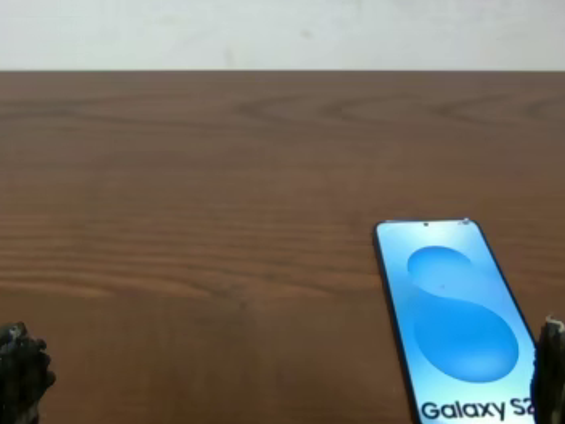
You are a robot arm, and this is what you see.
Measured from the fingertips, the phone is 21.4 cm away.
